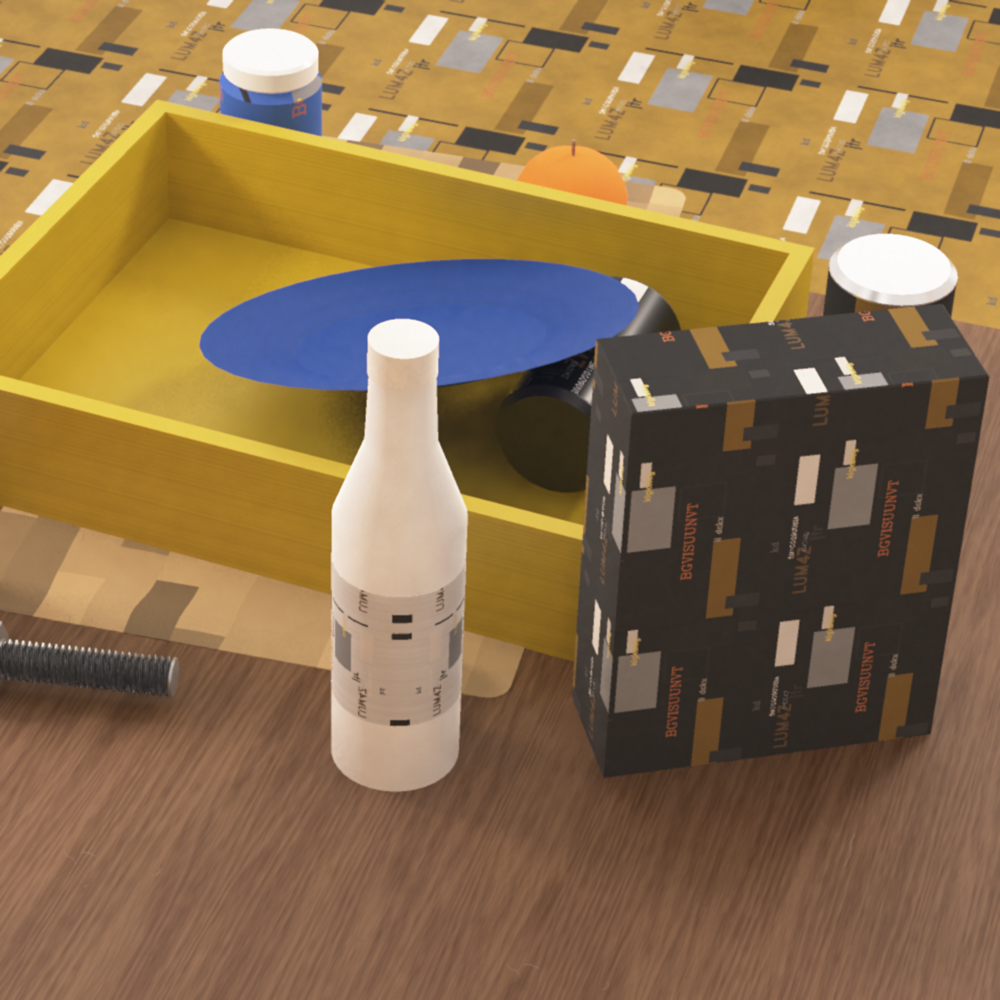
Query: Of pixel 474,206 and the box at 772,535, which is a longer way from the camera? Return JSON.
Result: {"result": "pixel 474,206"}
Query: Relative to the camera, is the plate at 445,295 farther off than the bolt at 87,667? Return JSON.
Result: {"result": true}
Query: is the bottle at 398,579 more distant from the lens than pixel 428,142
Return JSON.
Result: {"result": false}
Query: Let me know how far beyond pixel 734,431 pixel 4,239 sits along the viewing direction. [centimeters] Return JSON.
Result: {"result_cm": 174}
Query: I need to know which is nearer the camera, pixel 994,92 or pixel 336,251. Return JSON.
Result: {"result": "pixel 336,251"}
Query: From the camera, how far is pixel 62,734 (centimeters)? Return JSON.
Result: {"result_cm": 138}
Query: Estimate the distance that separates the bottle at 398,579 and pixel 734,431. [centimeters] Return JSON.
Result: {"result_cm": 16}
